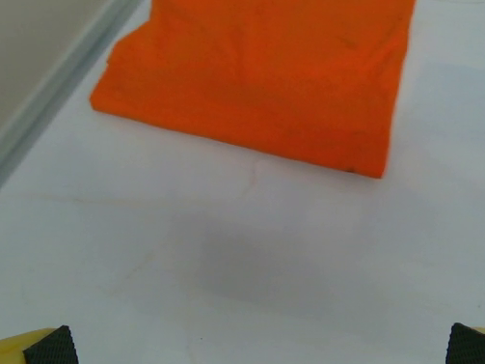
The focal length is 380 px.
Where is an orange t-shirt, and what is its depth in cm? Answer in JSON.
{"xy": [262, 67], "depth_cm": 31.7}
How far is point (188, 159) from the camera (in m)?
0.294
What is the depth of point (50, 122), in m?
0.323
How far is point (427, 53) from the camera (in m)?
0.347
